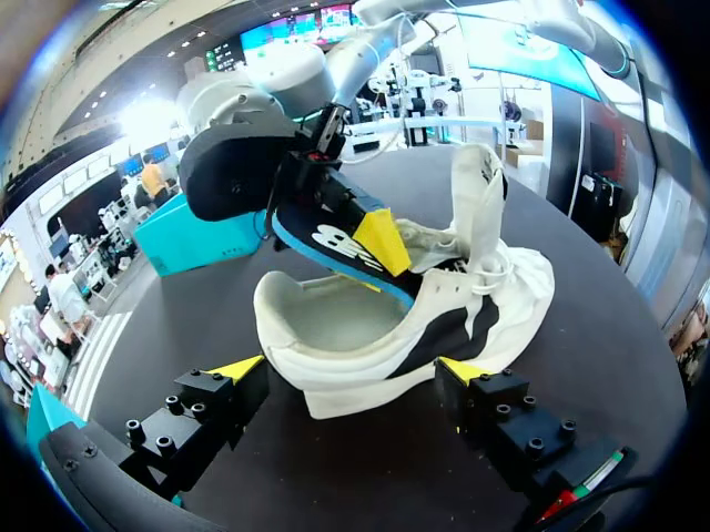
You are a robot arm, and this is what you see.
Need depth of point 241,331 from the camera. 269 mm
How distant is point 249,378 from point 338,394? 97 mm
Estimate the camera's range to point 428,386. 180 mm
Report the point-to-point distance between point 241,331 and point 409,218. 328 mm
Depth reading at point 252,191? 150 mm
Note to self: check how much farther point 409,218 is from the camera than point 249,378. 319 mm
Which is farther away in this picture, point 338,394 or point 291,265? point 291,265
